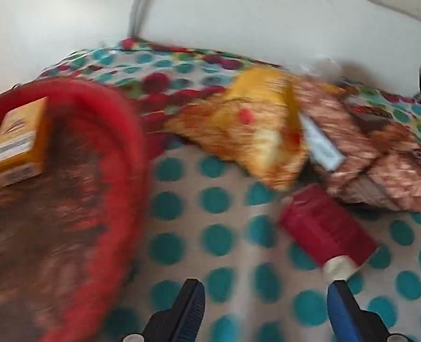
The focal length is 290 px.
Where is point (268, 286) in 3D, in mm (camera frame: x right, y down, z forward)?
(32, 67, 156)

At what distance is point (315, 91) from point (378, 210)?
11.2 centimetres

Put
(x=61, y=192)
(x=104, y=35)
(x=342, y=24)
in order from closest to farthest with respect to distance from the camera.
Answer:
(x=61, y=192) → (x=342, y=24) → (x=104, y=35)

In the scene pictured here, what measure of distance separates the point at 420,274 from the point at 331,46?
28.1 cm

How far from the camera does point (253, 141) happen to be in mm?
215

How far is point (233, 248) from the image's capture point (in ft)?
0.603

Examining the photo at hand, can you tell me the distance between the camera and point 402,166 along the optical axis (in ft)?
0.460

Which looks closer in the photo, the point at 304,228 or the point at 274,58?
the point at 304,228

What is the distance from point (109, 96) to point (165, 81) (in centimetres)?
9.1

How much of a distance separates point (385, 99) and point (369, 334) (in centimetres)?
32.9

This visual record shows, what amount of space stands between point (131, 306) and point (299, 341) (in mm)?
104

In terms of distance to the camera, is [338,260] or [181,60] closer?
[338,260]

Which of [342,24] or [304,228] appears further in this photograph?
[342,24]

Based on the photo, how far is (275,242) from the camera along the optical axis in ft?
0.584

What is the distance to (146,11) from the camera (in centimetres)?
35.0

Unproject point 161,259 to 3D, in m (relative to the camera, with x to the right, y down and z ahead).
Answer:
(-0.033, 0.056, 0.181)

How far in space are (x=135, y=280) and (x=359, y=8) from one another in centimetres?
35.1

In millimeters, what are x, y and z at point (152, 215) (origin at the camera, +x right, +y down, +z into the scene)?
(-42, 31, 203)

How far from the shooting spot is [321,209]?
0.550 feet

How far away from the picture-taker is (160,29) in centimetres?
36.6

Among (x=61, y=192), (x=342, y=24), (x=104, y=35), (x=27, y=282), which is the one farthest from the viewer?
(x=104, y=35)

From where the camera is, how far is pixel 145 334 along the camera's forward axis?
7.7 centimetres

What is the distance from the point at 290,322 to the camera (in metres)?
0.149
